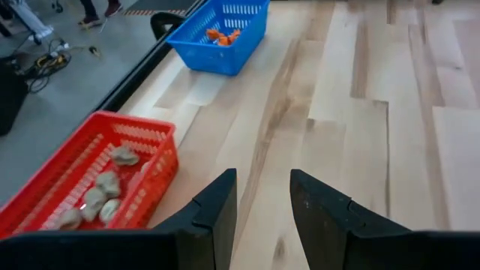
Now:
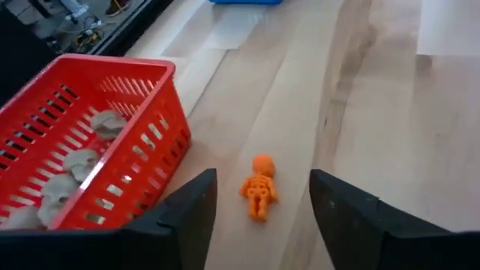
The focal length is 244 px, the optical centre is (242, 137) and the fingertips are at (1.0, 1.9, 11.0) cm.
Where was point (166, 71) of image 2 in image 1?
[170, 128]
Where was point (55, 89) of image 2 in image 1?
[90, 134]
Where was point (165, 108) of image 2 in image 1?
[168, 148]
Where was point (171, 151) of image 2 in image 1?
[168, 174]
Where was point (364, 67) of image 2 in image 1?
[281, 124]
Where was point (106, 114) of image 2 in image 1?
[121, 149]
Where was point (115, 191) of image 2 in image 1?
[140, 199]
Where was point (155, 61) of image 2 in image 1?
[163, 123]
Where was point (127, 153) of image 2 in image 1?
[150, 175]
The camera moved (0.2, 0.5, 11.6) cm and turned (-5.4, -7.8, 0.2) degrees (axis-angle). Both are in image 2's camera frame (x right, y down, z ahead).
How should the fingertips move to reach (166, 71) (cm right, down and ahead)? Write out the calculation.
Same point in image 1: (170, 128)
Lens distortion: small
Without the rotation = (170, 128) rotated by (5.4, 7.8, -0.2) degrees = (204, 106)
Disparity in x = 204 - 166 = 38 px
Pixels from centre = 204 - 242 = -38 px
Depth = (focal length * move right - pixels from centre * move ahead) / disparity = (244 * 0.2 - (-38) * 11.6) / 38 = (48.8 - (-440.8)) / 38 = 489.6 / 38 = 12.9 cm
Right of the camera = (x - centre x) * depth / focal length = (166 - 242) * 12.9 / 244 = -4.0 cm
Down from the camera = (y - centre y) * depth / focal length = (71 - 137) * 12.9 / 244 = -3.5 cm
From the fingertips = (right, down, depth) - fingertips = (-4.0, -3.5, 12.9) - (1.0, 1.9, 11.0) = (-5.0, -5.4, 1.9) cm
Would closing now pinch that exact spot? no
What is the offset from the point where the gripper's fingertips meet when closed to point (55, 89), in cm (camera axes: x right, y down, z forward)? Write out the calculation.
Same point in image 1: (90, 134)
Lens distortion: small
Without the rotation = (90, 134) rotated by (5.4, 7.8, -0.2) degrees = (132, 112)
Disparity in x = 132 - 55 = 77 px
Pixels from centre = 132 - 242 = -110 px
Depth = (focal length * move right - pixels from centre * move ahead) / disparity = (244 * 0.2 - (-110) * 11.6) / 77 = (48.8 - (-1276)) / 77 = 1324.8 / 77 = 17.2 cm
Right of the camera ≈ -13.4 cm
Down from the camera ≈ -3.4 cm
From the fingertips = (right, down, depth) - fingertips = (-13.4, -3.4, 17.2) - (1.0, 1.9, 11.0) = (-14.4, -5.3, 6.2) cm
Would closing now pinch that exact spot? no
